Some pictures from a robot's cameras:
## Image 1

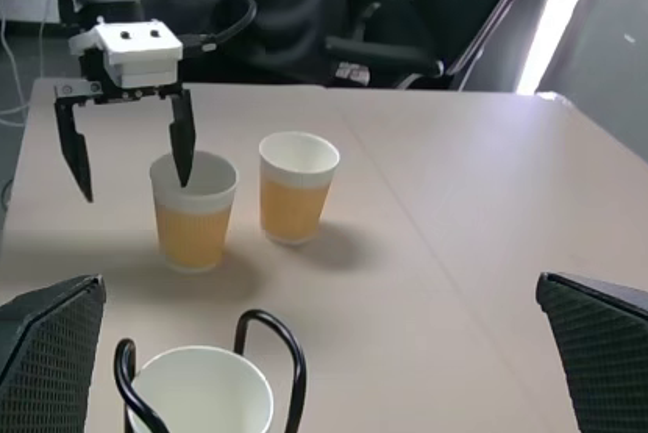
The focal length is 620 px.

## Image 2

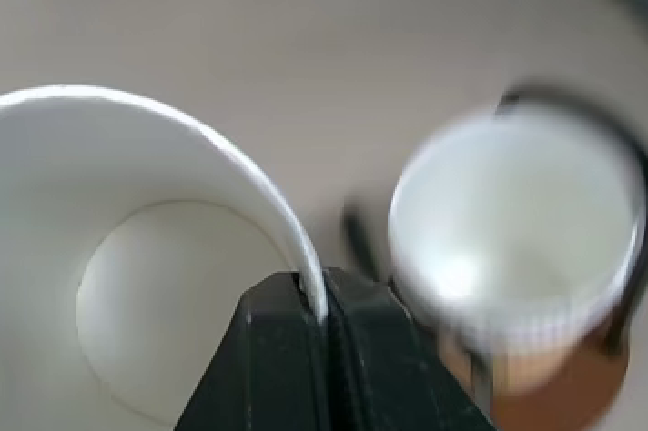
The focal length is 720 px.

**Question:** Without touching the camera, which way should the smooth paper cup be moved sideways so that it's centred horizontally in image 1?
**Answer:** right

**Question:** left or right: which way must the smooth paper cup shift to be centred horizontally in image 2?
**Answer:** left

